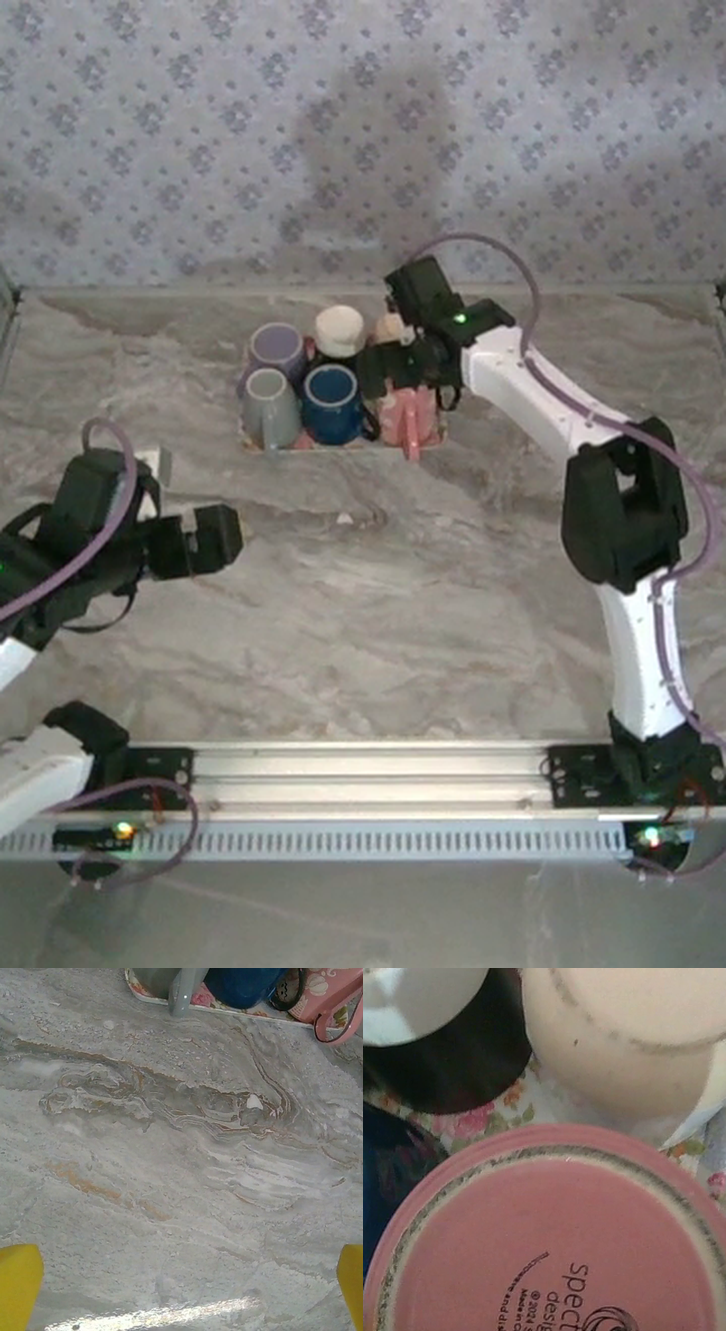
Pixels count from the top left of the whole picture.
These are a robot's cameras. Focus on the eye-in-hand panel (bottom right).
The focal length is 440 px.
aim check on the floral-patterned tray seen at (476, 1121), tolerance 3 cm
(A) No
(B) Yes
Answer:
(A) No
aim check on the inverted cream mug seen at (656, 992), tolerance 3 cm
(A) No
(B) Yes
Answer:
(A) No
How far are the pincers' tips from the upside-down pink ceramic mug seen at (561, 1294)?
Answer:
0.9 cm.
How far ahead of the fingertips is the inverted cream mug seen at (656, 992), measured along the gripper's pointing direction?
(A) 11.9 cm
(B) 5.9 cm
Answer:
(B) 5.9 cm
How far does the hand have to reach forward to get level with the floral-patterned tray seen at (476, 1121)?
(A) 20.9 cm
(B) 8.7 cm
(C) 13.5 cm
Answer:
(C) 13.5 cm
